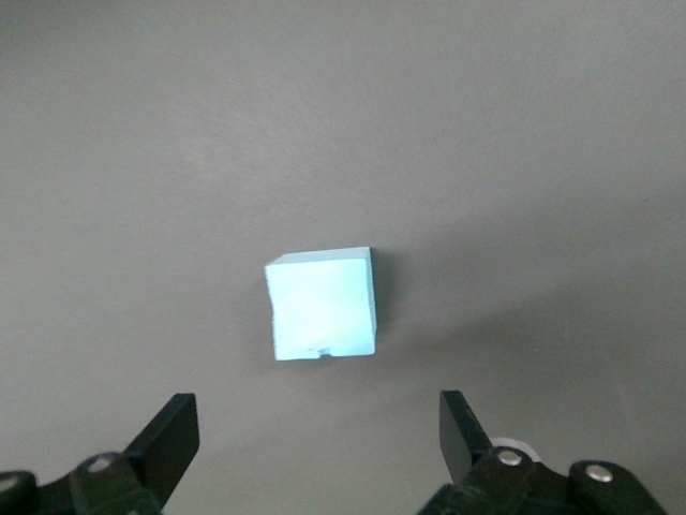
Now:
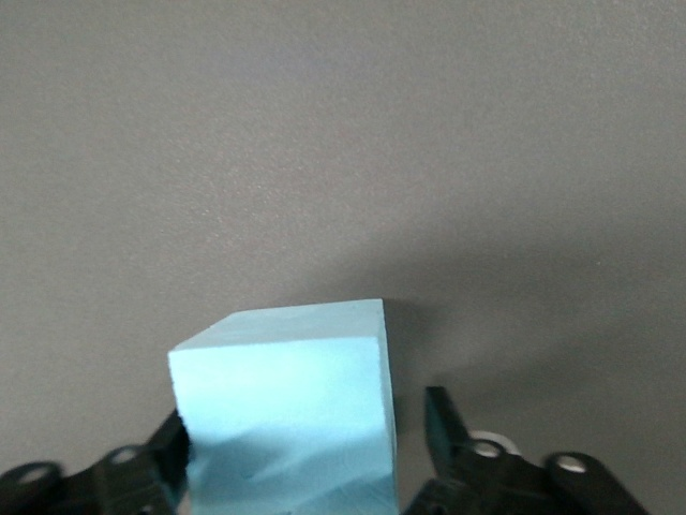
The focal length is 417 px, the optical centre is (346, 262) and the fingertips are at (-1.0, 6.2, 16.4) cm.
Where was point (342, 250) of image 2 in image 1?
[349, 218]
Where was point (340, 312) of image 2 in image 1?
[348, 252]
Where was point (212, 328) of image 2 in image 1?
[281, 258]
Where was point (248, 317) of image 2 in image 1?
[296, 254]
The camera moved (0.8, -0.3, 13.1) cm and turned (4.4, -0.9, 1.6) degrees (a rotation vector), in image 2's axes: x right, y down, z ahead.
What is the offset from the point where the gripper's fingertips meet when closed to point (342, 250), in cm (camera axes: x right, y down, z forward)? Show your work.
Same point in image 1: (349, 218)
Lens distortion: small
With the camera's turn undone = (349, 218) rotated by (-4.4, 0.9, -1.6) degrees = (355, 250)
Parallax in x = 355 - 342 = 13 px
Pixels from centre = 355 - 346 = 9 px
Depth = (focal length · move right - pixels from centre · move ahead) / parallax = (417 · 0.8 - 9 · 13.1) / 13 = (333.6 - 117.9) / 13 = 215.7 / 13 = 16.6 cm
Right of the camera = (x - centre x) · depth / focal length = (342 - 346) · 16.6 / 417 = -0.2 cm
Down from the camera = (y - centre y) · depth / focal length = (250 - 262) · 16.6 / 417 = -0.5 cm
Offset = (right, down, depth) - fingertips = (-0.2, -0.5, 16.6) - (-1.0, 6.2, 16.4) = (0.8, -6.7, 0.2) cm
Would closing now pinch that exact spot? no
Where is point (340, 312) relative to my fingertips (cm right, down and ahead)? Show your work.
Same point in image 1: (348, 252)
Lens distortion: small
With the camera's turn undone = (348, 252) rotated by (-4.4, 0.9, -1.6) degrees = (355, 284)
Parallax in y = 284 - 312 = -28 px
Pixels from centre = 284 - 262 = 22 px
Depth = (focal length · move down - pixels from centre · move ahead) / parallax = (417 · (-0.3) - 22 · 13.1) / (-28) = (-125.1 - 288.2) / (-28) = -413.3 / (-28) = 14.8 cm
Right of the camera = (x - centre x) · depth / focal length = (340 - 346) · 14.8 / 417 = -0.2 cm
Down from the camera = (y - centre y) · depth / focal length = (312 - 262) · 14.8 / 417 = 1.8 cm
Offset = (right, down, depth) - fingertips = (-0.2, 1.8, 14.8) - (-1.0, 6.2, 16.4) = (0.8, -4.4, -1.6) cm
Would closing now pinch that exact spot? no
